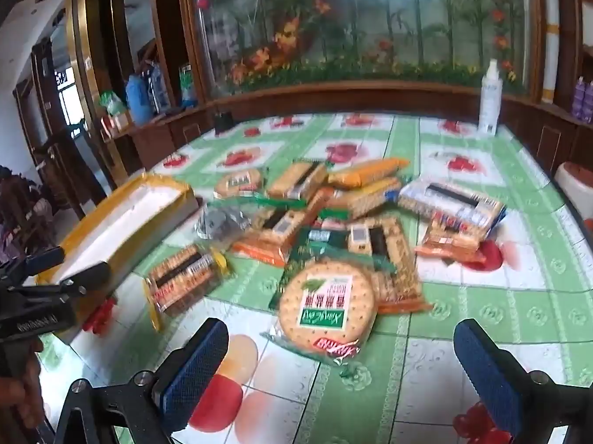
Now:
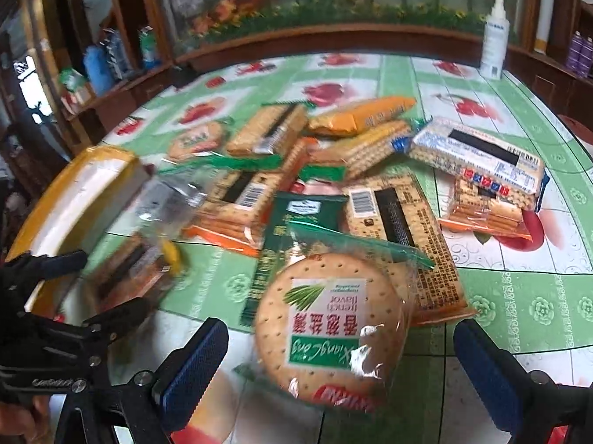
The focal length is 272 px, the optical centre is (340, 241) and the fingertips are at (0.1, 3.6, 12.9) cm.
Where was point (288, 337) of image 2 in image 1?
[300, 309]
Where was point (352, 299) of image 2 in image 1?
[343, 287]
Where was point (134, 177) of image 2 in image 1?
[188, 204]
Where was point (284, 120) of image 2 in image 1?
[309, 174]
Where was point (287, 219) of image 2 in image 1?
[307, 242]
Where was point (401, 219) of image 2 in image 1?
[384, 246]
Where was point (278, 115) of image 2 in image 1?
[305, 170]
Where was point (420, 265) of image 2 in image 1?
[392, 273]
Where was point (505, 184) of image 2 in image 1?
[464, 221]
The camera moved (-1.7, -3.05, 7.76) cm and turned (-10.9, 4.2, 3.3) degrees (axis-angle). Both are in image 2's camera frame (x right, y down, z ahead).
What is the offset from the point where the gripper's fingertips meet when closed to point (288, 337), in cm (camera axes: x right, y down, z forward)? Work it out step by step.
Same point in image 1: (300, 309)
Lens distortion: small
Corrected for the turn = (300, 309) rotated by (10.9, -4.2, -3.3) degrees = (283, 259)
Disparity in y = 259 - 337 = -78 px
Pixels from centre = 259 - 241 = 18 px
Depth = (focal length * move down - pixels from centre * move ahead) / disparity = (272 * (-3.05) - 18 * 7.76) / (-78) = (-829.6 - 139.68) / (-78) = -969.28 / (-78) = 12.4 cm
Right of the camera: about -2.5 cm
Down from the camera: about 4.6 cm
Offset = (right, down, depth) - fingertips = (-2.5, 4.6, 12.4) - (0.1, 3.6, 12.9) = (-2.6, 1.0, -0.5) cm
Would the fingertips close on that exact spot? maybe
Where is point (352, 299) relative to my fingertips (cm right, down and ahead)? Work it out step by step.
Same point in image 1: (343, 287)
Lens distortion: small
Corrected for the turn = (343, 287) rotated by (10.9, -4.2, -3.3) degrees = (324, 235)
Disparity in y = 235 - 299 = -64 px
Pixels from centre = 235 - 241 = -6 px
Depth = (focal length * move down - pixels from centre * move ahead) / disparity = (272 * (-3.05) - (-6) * 7.76) / (-64) = (-829.6 - (-46.56)) / (-64) = -783.04 / (-64) = 12.2 cm
Right of the camera = (x - centre x) * depth / focal length = (352 - 340) * 12.2 / 272 = 0.5 cm
Down from the camera = (y - centre y) * depth / focal length = (299 - 241) * 12.2 / 272 = 2.6 cm
Offset = (right, down, depth) - fingertips = (0.5, 2.6, 12.2) - (0.1, 3.6, 12.9) = (0.4, -1.0, -0.7) cm
Would the fingertips close on that exact spot? maybe
